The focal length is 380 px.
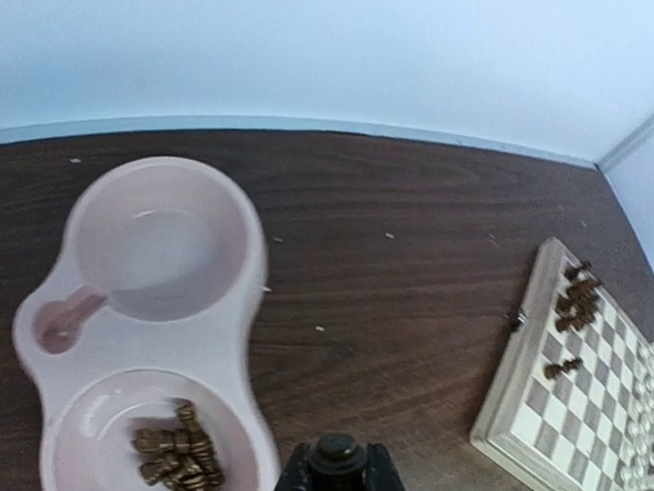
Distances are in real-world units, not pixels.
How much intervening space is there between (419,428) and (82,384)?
9.87 inches

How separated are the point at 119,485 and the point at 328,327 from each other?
19.9 cm

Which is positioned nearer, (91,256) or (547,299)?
(91,256)

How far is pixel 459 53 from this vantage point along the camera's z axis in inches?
15.30

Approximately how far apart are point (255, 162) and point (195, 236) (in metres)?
0.106

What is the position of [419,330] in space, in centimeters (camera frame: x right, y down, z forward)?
(8.3, 7.6, 33.1)

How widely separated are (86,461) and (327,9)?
1.321 ft

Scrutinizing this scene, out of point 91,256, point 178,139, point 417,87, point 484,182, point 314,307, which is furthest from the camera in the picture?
point 484,182

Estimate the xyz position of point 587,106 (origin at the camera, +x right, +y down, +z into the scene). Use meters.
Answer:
(0.437, -0.240, 0.519)

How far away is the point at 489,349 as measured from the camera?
346 mm

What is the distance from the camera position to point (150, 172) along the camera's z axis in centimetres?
26.6

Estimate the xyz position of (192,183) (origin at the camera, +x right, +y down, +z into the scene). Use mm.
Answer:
(-103, -48, 281)

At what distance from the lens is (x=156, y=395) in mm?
217

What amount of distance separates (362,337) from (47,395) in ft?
0.777

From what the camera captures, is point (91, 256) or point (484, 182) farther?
point (484, 182)

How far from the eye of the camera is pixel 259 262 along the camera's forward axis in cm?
26.1

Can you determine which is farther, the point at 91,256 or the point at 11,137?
the point at 11,137

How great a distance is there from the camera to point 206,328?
0.725 ft

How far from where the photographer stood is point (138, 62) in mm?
304

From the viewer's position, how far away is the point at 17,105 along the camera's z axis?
28.3 centimetres

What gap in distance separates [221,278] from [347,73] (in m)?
0.258

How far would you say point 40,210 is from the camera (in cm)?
26.6

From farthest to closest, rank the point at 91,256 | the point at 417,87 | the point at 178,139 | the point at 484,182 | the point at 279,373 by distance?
1. the point at 484,182
2. the point at 417,87
3. the point at 178,139
4. the point at 279,373
5. the point at 91,256
